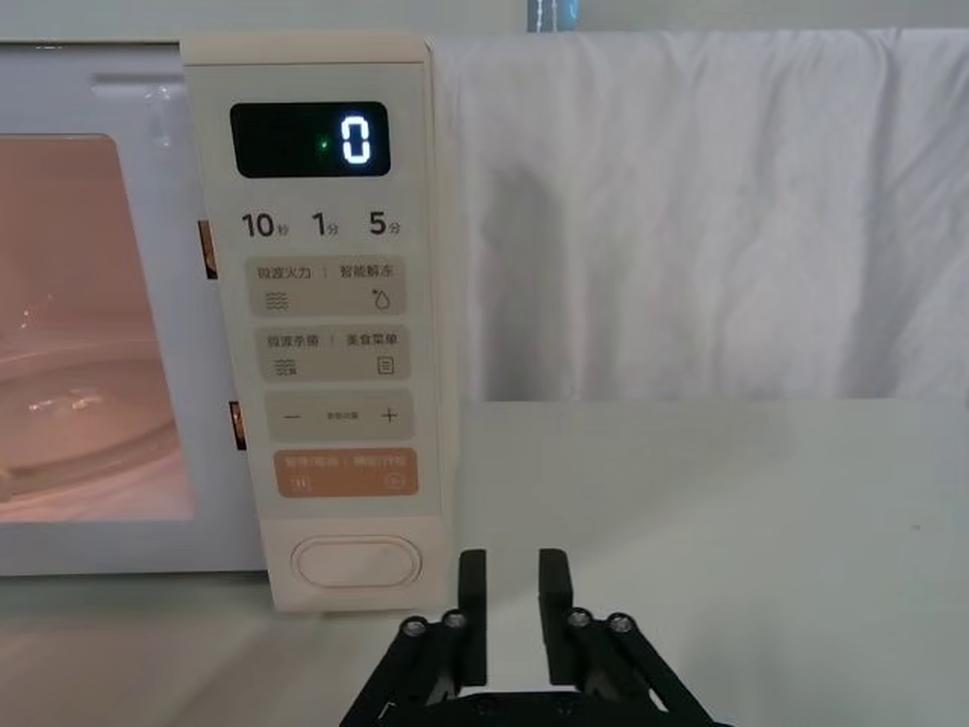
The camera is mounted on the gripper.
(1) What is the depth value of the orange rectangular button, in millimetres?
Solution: 249 mm
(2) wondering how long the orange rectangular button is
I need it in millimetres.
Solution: 59 mm
